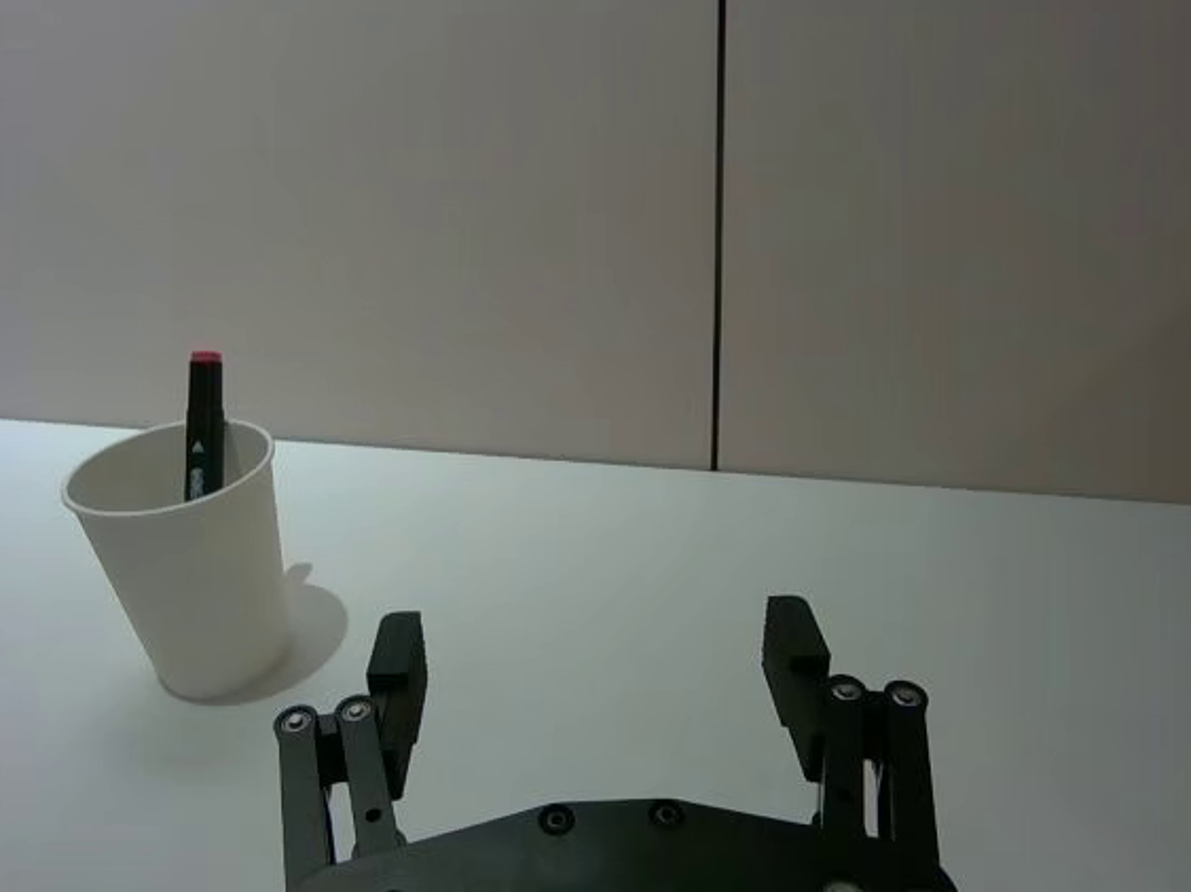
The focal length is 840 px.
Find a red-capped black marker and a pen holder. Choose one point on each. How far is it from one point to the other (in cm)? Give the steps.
Red-capped black marker: at (208, 468), depth: about 39.7 cm
Pen holder: at (193, 565), depth: about 35.3 cm
Difference across the image: about 3.9 cm
Depth difference = 39.7 - 35.3 = 4.4 cm
Total distance = sqrt(difference across the image^2 + depth difference^2) = sqrt(3.9^2 + 4.4^2) = 5.9 cm
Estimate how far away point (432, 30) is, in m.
0.485
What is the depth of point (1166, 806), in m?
0.327
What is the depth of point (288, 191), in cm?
54.9
